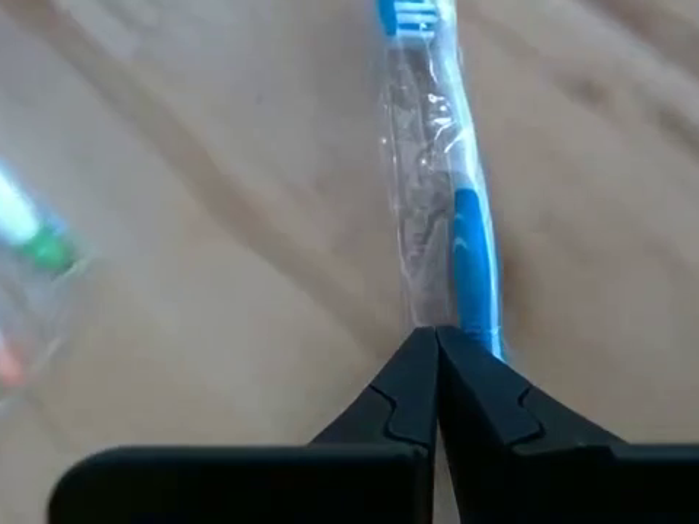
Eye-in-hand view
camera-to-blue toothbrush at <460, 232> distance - 0.104 m
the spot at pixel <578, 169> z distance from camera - 0.104 m
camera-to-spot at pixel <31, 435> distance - 0.145 m
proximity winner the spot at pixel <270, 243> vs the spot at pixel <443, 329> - the spot at pixel <443, 329>
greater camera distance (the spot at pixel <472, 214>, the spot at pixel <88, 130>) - the spot at pixel <88, 130>
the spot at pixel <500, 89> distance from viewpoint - 0.111 m
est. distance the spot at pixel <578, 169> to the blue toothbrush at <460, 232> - 0.032 m
